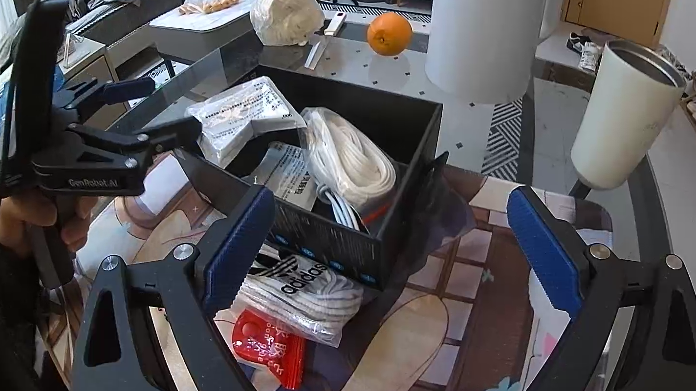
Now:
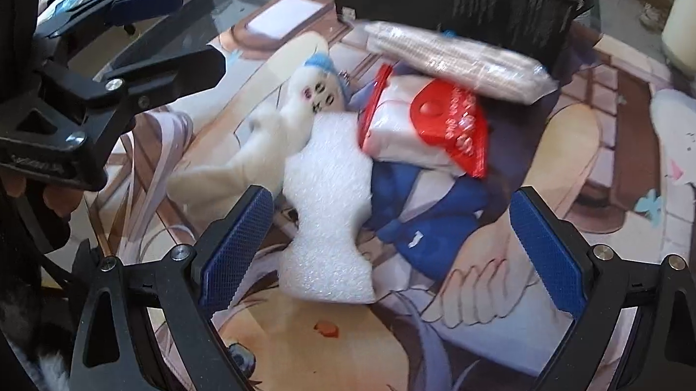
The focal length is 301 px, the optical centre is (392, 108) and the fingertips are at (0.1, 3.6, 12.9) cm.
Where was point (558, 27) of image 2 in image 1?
[369, 256]
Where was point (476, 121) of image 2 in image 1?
[287, 346]
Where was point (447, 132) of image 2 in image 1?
[258, 357]
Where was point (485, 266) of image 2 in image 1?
out of view
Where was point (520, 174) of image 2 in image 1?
[342, 381]
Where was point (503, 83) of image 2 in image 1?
[303, 329]
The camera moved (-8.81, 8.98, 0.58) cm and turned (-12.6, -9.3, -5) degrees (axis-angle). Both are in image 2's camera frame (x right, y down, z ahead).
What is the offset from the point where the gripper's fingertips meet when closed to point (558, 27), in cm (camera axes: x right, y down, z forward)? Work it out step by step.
In image 1: (369, 256)
Lens distortion: too large to triangulate
Estimated depth ≈ 14.9 cm
Right of the camera ≈ 9.5 cm
Down from the camera ≈ -4.7 cm
From the fingertips = (right, down, depth) - fingertips = (9.5, -4.7, 14.9) - (0.1, 3.6, 12.9) = (9.4, -8.3, 2.0) cm
If I closed now, would that point be between the fingertips? no
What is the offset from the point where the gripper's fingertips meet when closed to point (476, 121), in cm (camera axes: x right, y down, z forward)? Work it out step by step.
In image 1: (287, 346)
Lens distortion: too large to triangulate
Estimated depth ≈ 14.8 cm
Right of the camera ≈ 4.3 cm
Down from the camera ≈ 0.7 cm
From the fingertips = (right, down, depth) - fingertips = (4.3, 0.7, 14.8) - (0.1, 3.6, 12.9) = (4.2, -2.9, 1.9) cm
If I closed now, would that point be between the fingertips? no
